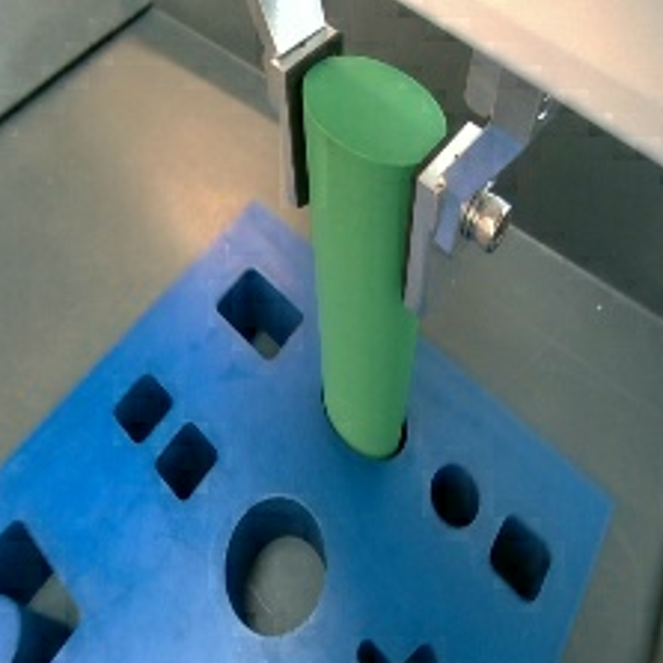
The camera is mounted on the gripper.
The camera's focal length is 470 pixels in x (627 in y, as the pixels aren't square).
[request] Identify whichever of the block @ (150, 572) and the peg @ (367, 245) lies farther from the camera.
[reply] block
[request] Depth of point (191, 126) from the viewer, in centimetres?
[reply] 39.1
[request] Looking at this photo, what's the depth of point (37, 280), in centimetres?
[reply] 32.3
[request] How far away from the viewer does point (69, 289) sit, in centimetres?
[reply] 32.0
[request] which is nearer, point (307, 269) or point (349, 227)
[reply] point (349, 227)
